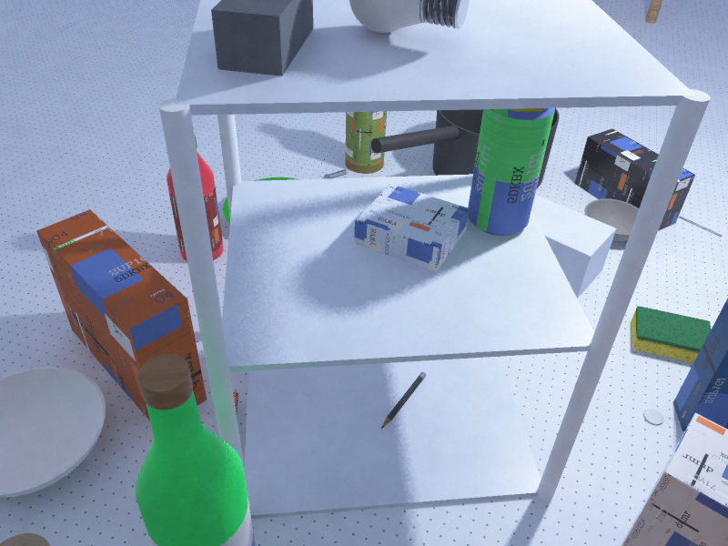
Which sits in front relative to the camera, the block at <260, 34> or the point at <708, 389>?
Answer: the block at <260, 34>
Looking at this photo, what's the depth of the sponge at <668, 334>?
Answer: about 0.828m
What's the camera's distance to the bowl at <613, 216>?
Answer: about 1.052m
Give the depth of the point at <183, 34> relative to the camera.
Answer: about 1.607m
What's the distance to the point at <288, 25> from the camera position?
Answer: about 0.399m
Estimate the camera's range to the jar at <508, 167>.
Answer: about 0.591m
